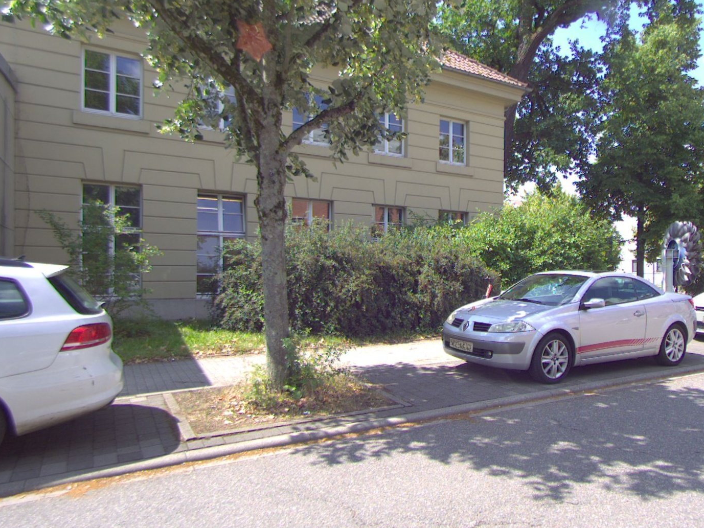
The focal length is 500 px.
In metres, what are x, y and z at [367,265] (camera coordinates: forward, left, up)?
(10.00, -0.33, -0.03)

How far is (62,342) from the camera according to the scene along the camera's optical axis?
4.08 m

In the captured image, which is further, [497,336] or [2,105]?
[2,105]

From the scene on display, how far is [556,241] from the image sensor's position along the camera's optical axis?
12174 millimetres

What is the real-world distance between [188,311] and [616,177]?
1916cm

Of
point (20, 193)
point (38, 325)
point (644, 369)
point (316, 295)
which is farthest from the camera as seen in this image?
point (20, 193)

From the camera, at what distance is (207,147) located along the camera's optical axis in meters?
13.9

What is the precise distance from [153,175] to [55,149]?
2.06 metres

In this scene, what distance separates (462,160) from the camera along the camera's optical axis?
17.8 m

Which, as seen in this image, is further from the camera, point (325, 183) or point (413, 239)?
point (325, 183)

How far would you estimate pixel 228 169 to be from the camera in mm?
14110

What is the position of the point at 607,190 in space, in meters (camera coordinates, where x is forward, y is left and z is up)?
(26.89, -14.31, 3.98)

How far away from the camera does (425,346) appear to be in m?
8.57

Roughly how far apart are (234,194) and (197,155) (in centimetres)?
198

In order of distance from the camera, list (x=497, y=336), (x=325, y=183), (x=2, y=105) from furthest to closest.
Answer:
(x=325, y=183) > (x=2, y=105) > (x=497, y=336)

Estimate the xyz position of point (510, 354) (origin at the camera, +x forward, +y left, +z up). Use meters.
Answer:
(5.97, -1.94, -1.07)

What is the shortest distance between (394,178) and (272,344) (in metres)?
11.7

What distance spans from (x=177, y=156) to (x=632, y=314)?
1136 cm

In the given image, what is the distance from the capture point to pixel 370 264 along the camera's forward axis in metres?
10.2

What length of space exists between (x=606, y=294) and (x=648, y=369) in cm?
117

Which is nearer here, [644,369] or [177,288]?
[644,369]

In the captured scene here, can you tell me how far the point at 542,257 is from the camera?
11.8m

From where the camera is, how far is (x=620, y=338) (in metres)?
6.61
